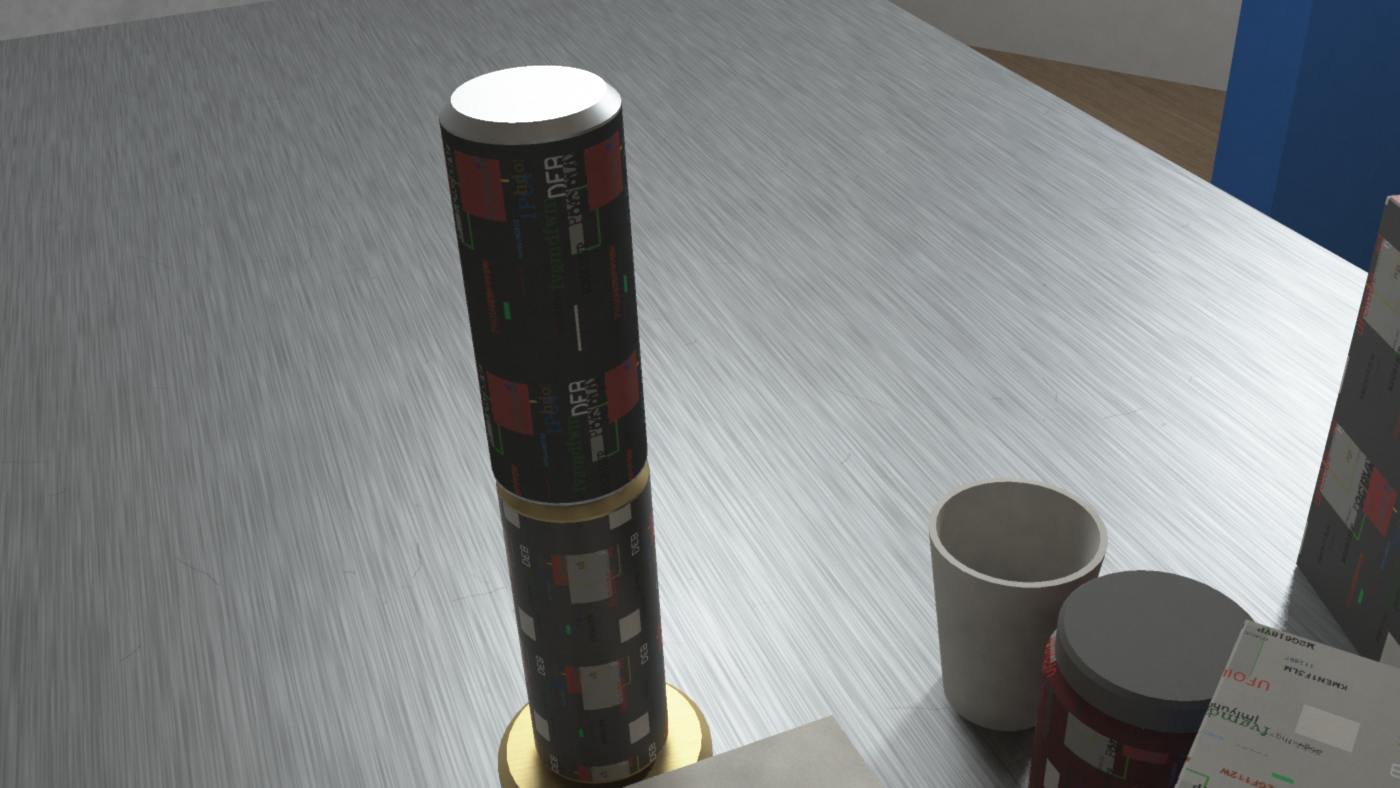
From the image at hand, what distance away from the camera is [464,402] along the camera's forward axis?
82.6cm

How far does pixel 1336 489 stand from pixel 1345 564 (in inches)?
1.33

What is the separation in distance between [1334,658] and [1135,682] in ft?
0.455

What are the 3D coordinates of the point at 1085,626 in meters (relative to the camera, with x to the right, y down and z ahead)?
(0.138, 0.083, 0.497)

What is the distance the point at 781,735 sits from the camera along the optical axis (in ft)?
1.679

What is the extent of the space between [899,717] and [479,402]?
1.116 ft

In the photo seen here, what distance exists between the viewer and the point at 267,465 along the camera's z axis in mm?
779

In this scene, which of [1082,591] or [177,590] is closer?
[1082,591]

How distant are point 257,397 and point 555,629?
423 millimetres

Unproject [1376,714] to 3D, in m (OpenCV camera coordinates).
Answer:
(0.157, 0.075, 0.323)

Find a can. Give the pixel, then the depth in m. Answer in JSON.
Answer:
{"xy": [590, 631], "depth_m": 0.484}

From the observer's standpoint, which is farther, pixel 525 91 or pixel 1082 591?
pixel 1082 591

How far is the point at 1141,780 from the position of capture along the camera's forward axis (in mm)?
482

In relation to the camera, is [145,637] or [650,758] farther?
[145,637]

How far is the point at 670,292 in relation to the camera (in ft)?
3.049

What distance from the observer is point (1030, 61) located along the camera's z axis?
3515mm

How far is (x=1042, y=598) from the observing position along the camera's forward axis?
1.766ft

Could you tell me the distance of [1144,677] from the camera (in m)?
0.475

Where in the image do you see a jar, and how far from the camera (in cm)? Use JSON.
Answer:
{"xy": [1130, 680], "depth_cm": 47.4}
